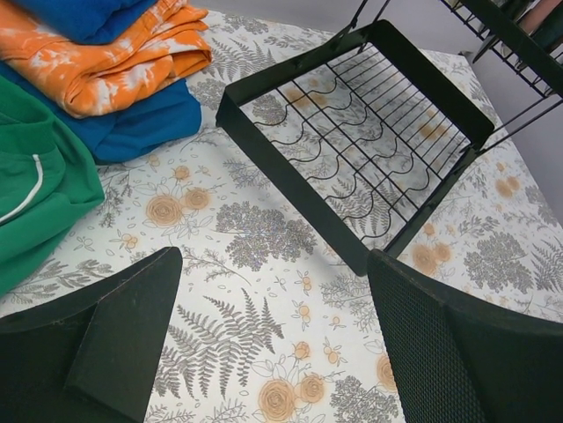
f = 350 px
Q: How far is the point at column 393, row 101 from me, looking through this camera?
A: Approximately 63.4 centimeters
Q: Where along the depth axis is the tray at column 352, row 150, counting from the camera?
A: Approximately 53.0 centimeters
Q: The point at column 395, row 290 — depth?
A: Approximately 11.4 centimeters
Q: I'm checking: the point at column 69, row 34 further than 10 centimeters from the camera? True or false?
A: True
